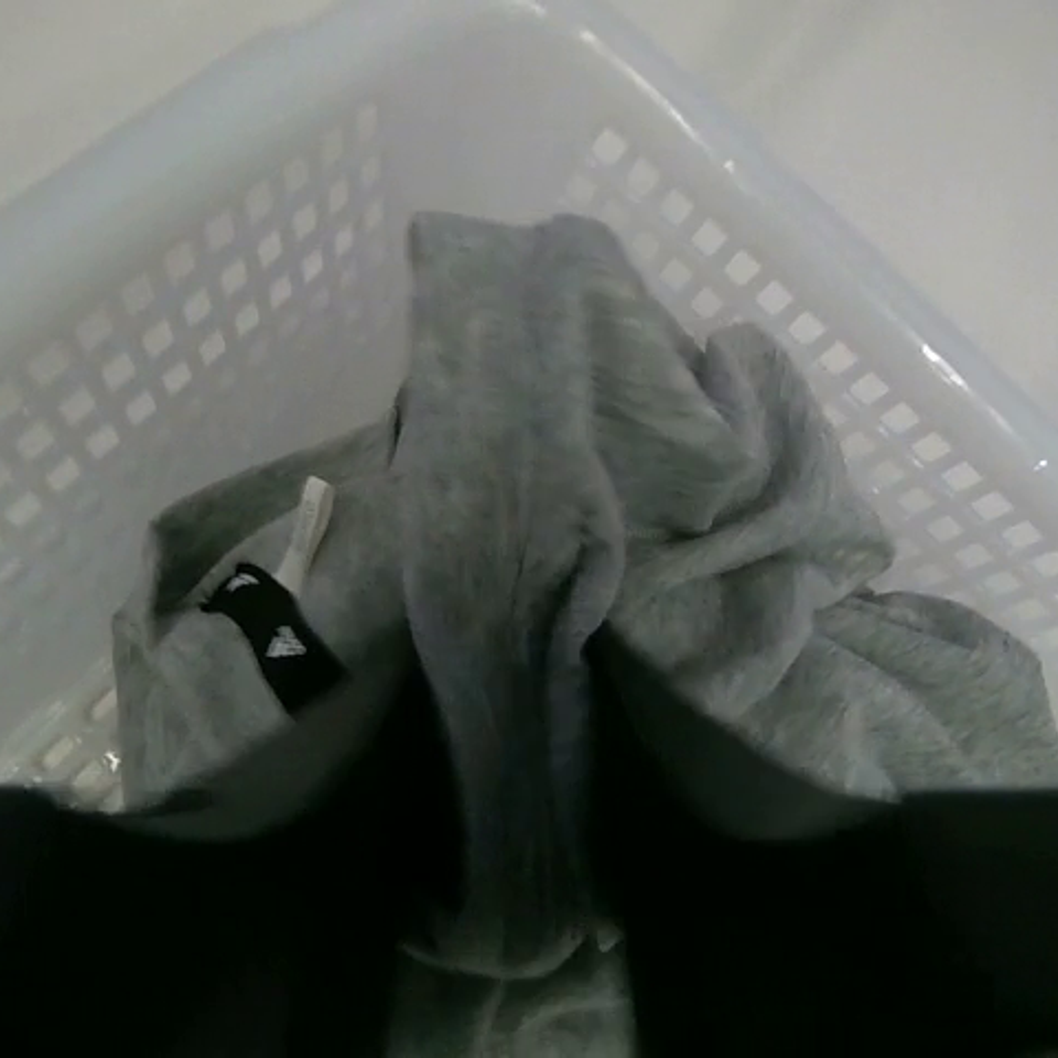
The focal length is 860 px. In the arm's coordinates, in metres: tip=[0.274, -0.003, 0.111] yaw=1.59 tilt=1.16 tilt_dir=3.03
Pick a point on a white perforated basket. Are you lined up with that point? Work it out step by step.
White perforated basket: at (177, 314)
Where the gripper would land if lowered vertically: (510, 648)
Gap right in the image ≈ -0.063 m
Gap up in the image ≈ 0.066 m
Image right, in the arm's axes = (cos(yaw), sin(yaw)) = (cos(1.59), sin(1.59)) = (-0.019, 1.000)
Image up, in the arm's axes = (-sin(yaw), cos(yaw)) = (-1.000, -0.019)
Move = gap right × image right + gap up × image up = -0.063 × (-0.019, 1.000) + 0.066 × (-1.000, -0.019) = (-0.065, -0.064) m
New position = tip + move = (0.274, -0.003) + (-0.065, -0.064) = (0.209, -0.067) m
Distance to move = √((-0.065)² + (-0.064)²) = 0.091 m
Lined up (within 0.02 m)? 0.091 ≥ 0.02, so no
